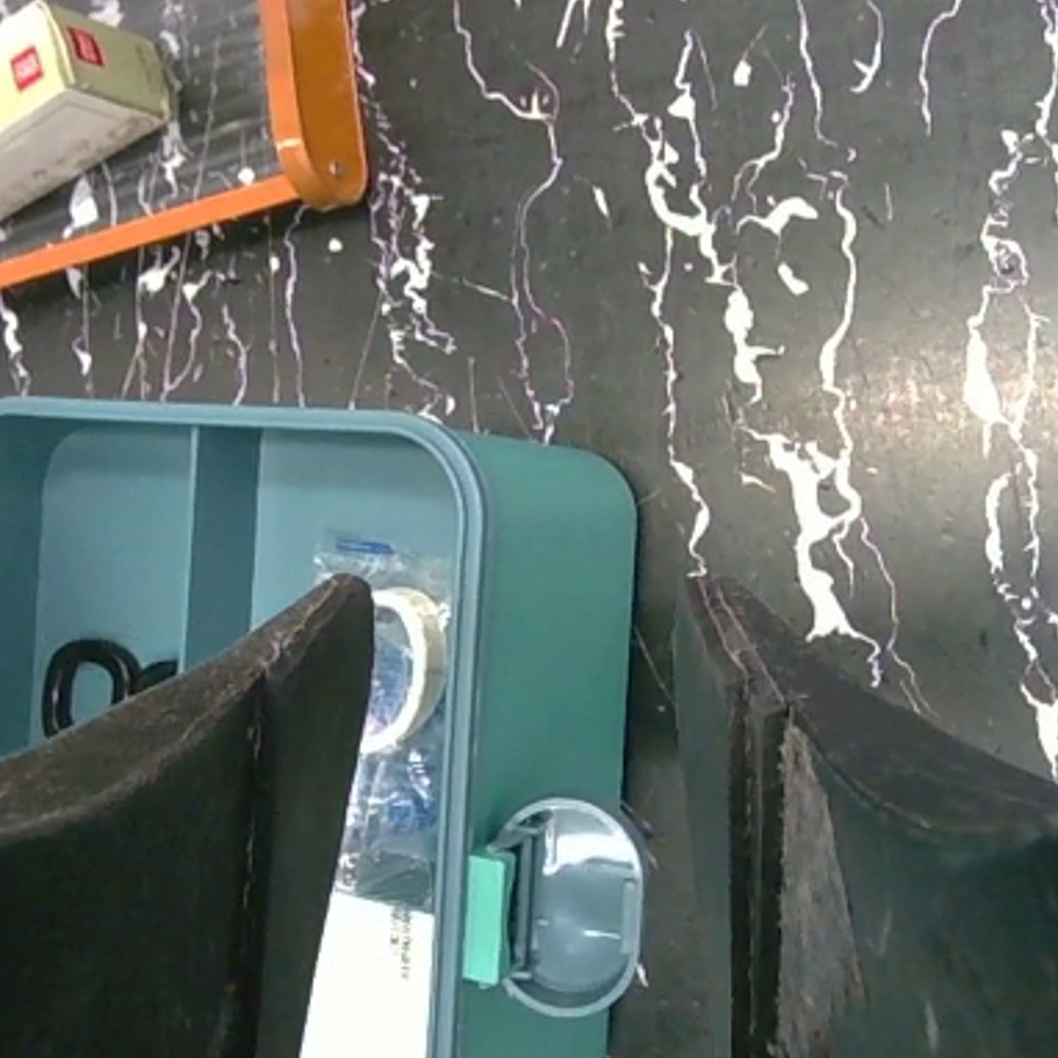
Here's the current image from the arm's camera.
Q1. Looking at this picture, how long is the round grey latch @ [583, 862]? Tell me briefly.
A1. Maybe 49 mm.

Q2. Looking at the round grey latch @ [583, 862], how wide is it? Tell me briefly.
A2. Best guess: 30 mm.

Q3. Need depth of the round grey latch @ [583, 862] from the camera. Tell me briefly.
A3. Roughly 245 mm from the viewpoint.

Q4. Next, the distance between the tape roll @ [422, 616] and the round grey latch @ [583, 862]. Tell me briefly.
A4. Estimated: 67 mm.

